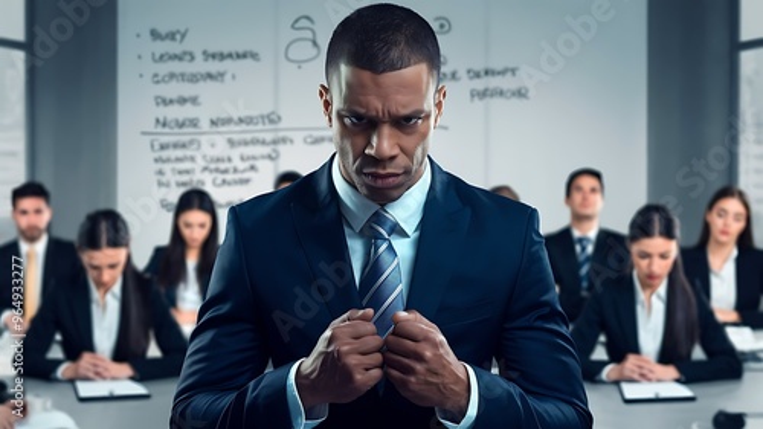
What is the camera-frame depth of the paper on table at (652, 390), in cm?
347.1
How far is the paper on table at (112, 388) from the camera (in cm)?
346.7
